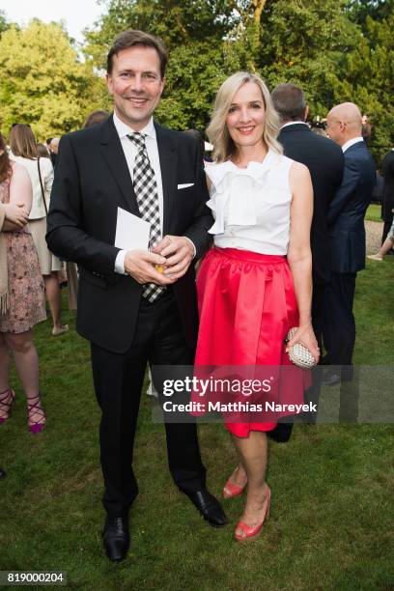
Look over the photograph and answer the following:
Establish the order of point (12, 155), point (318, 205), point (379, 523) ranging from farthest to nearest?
point (12, 155) > point (318, 205) > point (379, 523)

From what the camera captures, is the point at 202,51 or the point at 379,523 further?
the point at 202,51

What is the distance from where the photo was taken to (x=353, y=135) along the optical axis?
4.11 m

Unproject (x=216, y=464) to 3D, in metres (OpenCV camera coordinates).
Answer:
(0.13, 1.15, 3.29)

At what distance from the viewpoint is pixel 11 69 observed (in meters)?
32.8

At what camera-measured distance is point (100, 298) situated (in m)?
2.28

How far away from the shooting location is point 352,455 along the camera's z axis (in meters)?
3.33

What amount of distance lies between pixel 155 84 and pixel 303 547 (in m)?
2.45

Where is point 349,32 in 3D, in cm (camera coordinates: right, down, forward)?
(862, -1491, 2738)

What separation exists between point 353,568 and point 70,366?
3.20m

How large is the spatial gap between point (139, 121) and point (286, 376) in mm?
1438

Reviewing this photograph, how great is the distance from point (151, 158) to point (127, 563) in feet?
6.71

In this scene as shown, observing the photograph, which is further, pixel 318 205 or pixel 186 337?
pixel 318 205

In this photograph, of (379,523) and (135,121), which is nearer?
(135,121)

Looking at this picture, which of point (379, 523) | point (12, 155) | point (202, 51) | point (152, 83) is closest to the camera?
point (152, 83)

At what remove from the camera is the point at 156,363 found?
2.54m

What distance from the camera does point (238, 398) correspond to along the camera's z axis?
8.01ft

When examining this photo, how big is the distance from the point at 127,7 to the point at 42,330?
77.6ft

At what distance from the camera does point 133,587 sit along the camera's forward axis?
7.72ft

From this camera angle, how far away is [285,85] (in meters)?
3.52

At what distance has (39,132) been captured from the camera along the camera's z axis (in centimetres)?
3303

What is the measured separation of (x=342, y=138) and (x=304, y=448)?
2598 millimetres

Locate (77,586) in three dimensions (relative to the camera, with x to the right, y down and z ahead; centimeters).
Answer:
(-59, 143, 238)
